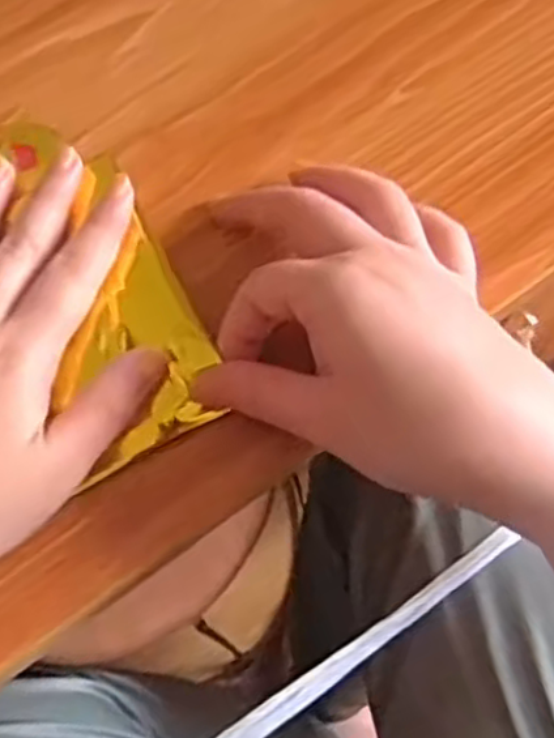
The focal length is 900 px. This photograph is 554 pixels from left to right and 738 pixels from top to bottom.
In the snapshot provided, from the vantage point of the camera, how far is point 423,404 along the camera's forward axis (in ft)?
0.922

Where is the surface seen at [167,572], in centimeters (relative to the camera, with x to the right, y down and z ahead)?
(-7.3, 13.8, 61.3)

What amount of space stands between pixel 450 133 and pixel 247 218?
0.103 meters

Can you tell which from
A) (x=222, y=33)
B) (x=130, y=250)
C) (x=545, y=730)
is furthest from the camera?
(x=545, y=730)

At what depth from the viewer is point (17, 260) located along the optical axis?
341 mm

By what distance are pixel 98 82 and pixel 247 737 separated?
0.368 metres

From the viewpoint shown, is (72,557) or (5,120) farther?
(5,120)

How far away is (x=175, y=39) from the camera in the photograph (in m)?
0.392

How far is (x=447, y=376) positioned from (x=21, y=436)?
0.471 ft

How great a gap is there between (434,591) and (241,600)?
0.547 m

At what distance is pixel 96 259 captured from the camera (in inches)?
13.44

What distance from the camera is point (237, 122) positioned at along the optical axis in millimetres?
385

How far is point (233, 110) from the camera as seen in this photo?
38.7cm

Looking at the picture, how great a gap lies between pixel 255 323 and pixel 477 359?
8.2 cm

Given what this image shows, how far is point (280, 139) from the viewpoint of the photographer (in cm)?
38.4

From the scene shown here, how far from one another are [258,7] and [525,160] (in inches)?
5.28

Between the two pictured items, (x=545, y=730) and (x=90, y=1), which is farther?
(x=545, y=730)

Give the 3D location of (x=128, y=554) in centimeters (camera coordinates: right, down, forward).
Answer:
(-5.3, 6.7, 32.9)

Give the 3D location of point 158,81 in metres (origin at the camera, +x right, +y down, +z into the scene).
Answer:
(-0.050, -0.122, 0.388)

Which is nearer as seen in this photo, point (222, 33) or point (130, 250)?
point (130, 250)

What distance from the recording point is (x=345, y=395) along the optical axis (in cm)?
29.1

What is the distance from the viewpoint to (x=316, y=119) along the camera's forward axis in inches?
15.16

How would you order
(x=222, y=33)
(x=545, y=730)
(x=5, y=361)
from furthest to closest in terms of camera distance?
(x=545, y=730) → (x=222, y=33) → (x=5, y=361)
